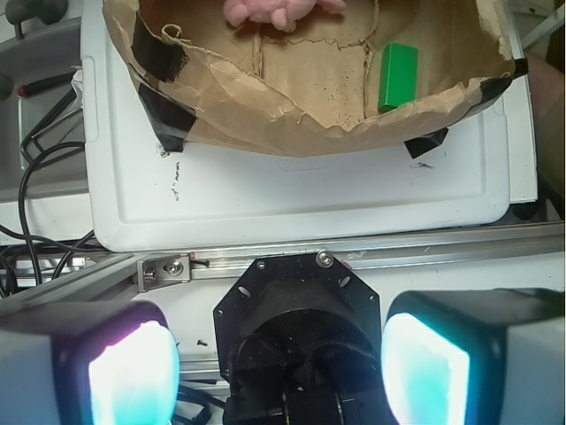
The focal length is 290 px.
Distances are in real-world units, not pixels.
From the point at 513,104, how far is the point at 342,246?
24.1 cm

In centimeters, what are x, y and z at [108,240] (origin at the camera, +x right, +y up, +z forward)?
(-15.5, -2.3, 27.7)

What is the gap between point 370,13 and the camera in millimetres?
276

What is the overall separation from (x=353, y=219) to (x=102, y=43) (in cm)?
30.4

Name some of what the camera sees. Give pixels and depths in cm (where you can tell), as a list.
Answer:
- aluminium rail (354,257): 28.2 cm
- white tray (292,199): 28.3 cm
- green block (397,77)

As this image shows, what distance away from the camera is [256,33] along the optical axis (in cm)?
27.6

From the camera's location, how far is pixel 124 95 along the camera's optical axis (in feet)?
0.920

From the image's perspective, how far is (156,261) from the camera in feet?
0.890

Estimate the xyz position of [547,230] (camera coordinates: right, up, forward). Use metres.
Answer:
(0.298, -0.015, 0.283)

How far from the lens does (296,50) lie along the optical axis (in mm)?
279

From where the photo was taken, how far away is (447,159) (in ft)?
0.938

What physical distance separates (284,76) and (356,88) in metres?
0.072

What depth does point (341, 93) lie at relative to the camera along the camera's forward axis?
27.9 cm

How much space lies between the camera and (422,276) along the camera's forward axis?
28.5cm

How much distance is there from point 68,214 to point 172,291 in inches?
5.19
